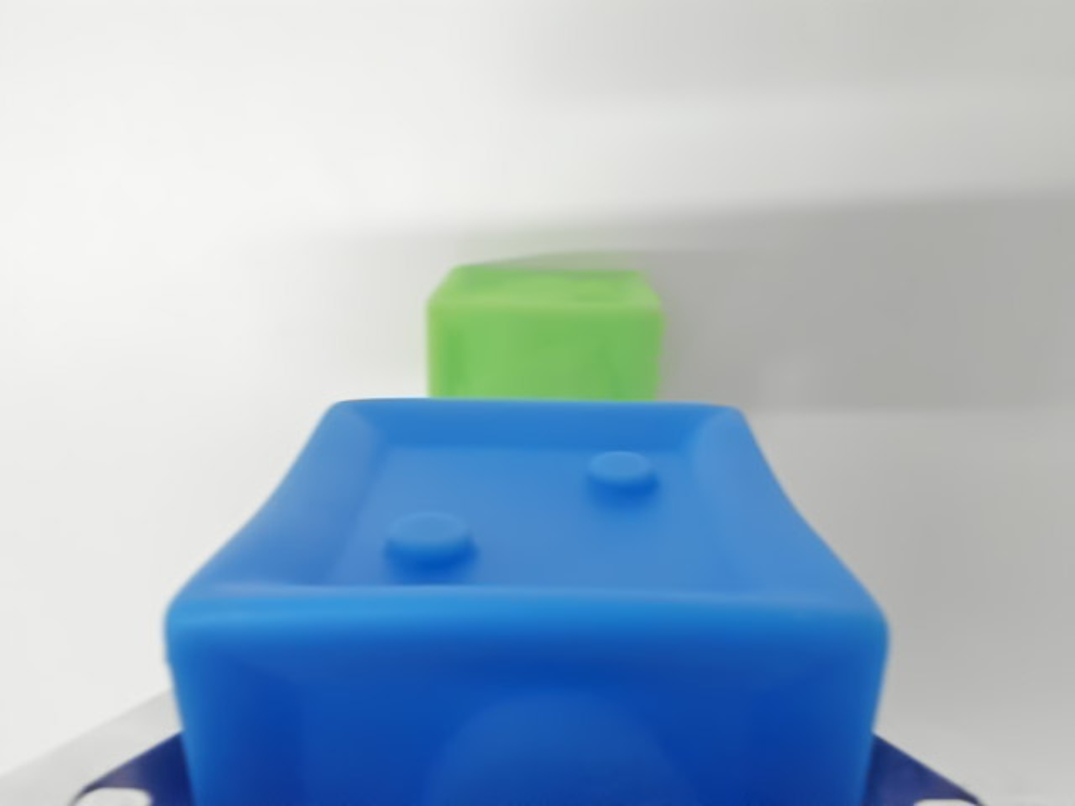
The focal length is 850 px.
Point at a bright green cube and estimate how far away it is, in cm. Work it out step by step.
Position in the image: (573, 334)
Edge pixels: (428, 329), (660, 333)
Apparent size = √((660 - 428)² + (333 - 329)²) = 232 px
Real size ≈ 5.1 cm
Distance from the camera = focal length · real size / apparent size = 850 · 5.1 / 232 = 18.7 cm
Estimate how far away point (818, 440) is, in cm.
24.8
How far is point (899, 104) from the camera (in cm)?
22.2
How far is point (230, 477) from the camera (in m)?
0.252
